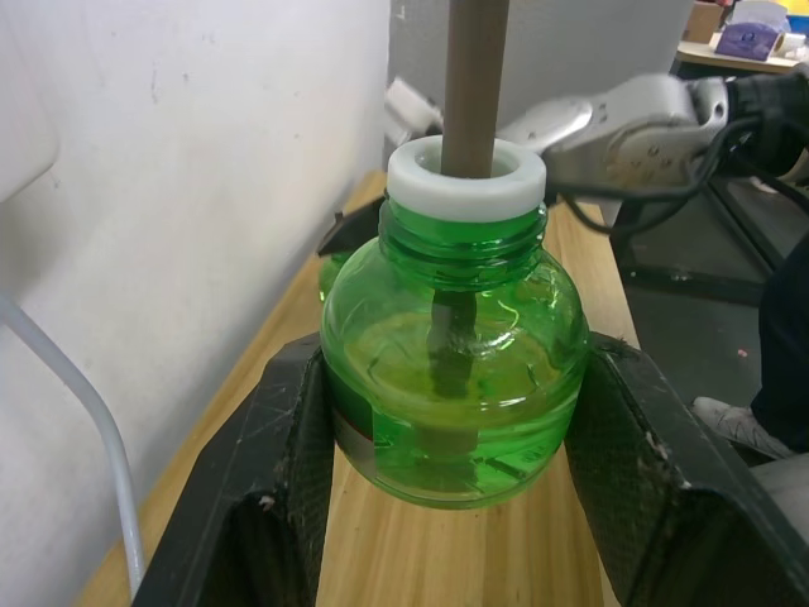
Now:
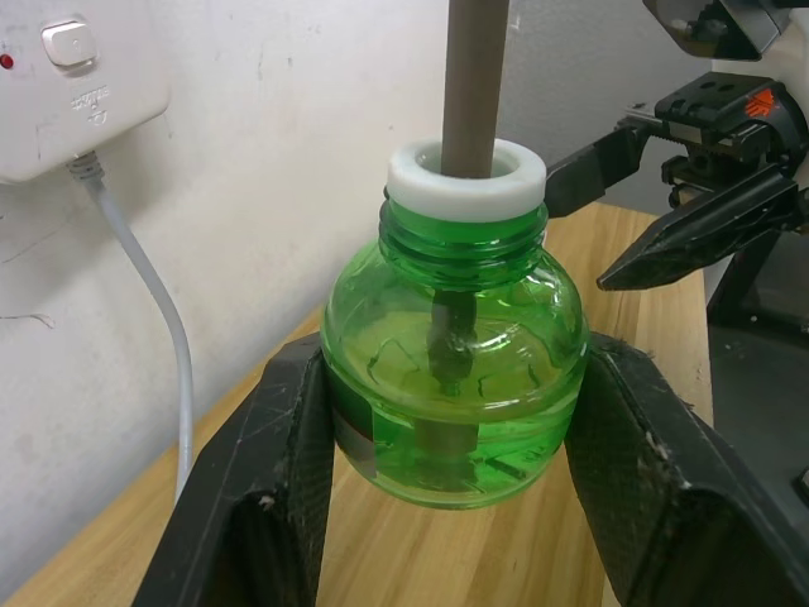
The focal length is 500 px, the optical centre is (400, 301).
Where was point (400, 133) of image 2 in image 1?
[305, 140]
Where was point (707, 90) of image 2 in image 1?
moved
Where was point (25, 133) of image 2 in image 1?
out of view
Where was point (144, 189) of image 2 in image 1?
[33, 255]
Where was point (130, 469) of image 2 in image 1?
[60, 583]
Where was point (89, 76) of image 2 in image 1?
out of view
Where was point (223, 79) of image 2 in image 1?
[112, 108]
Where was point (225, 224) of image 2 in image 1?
[135, 275]
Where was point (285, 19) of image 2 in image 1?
[174, 30]
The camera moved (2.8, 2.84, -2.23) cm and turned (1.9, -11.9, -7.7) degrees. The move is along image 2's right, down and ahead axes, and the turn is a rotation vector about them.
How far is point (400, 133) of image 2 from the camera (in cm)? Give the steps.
Same point in image 1: (305, 140)
Lens distortion: small
With the camera's turn undone = (305, 140) rotated by (-1.9, 11.9, 7.7) degrees = (431, 156)
Parallax in x = 431 − 400 = 31 px
Pixels from centre = 431 − 400 = 31 px
Depth = (focal length × move right − pixels from centre × move ahead) / parallax = (500 × 2.8 − 31 × (-2.23)) / 31 = (1400 − (-69.13)) / 31 = 1469.13 / 31 = 47.4 cm
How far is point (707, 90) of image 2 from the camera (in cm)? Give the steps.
Same point in image 1: it moved, so can't triangulate
Depth ≈ 17.9 cm
